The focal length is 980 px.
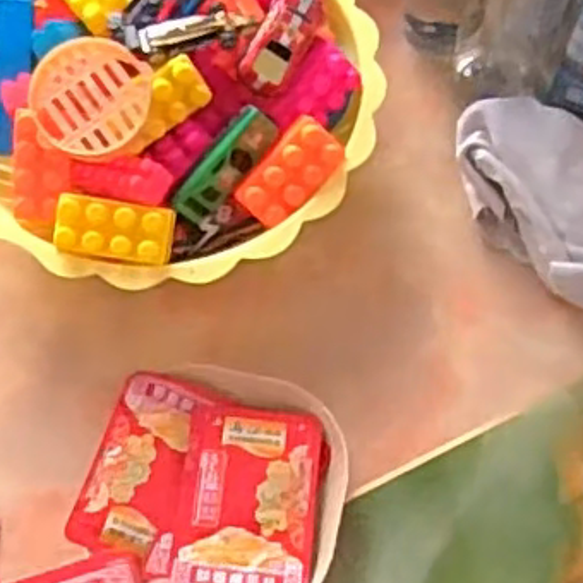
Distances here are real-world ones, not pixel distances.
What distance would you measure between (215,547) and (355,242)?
19.3 cm

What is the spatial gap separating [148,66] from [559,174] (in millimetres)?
237

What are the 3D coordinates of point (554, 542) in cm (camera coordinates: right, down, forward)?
(13.7, 13.1, 51.8)

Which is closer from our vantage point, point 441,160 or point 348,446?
point 348,446

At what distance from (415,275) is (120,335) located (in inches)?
6.84

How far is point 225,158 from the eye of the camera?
51.8 cm

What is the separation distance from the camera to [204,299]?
1.885 ft

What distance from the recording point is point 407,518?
1.729 ft

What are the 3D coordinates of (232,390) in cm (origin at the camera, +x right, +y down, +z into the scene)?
(-3.2, 5.3, 53.7)

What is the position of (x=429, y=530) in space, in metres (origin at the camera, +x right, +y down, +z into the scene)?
(0.073, 0.126, 0.525)

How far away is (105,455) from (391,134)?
26.2 centimetres

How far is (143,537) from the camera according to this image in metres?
0.508

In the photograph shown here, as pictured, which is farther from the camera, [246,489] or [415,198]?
[415,198]

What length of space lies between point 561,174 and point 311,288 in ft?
0.514

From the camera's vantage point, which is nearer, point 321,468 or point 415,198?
point 321,468

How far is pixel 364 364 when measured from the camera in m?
0.554

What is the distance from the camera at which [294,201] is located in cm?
52.2

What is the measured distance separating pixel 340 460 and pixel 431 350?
0.086m

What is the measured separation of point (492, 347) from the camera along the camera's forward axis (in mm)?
557

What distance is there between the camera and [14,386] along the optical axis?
1.840 feet

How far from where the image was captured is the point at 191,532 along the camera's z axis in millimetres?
507
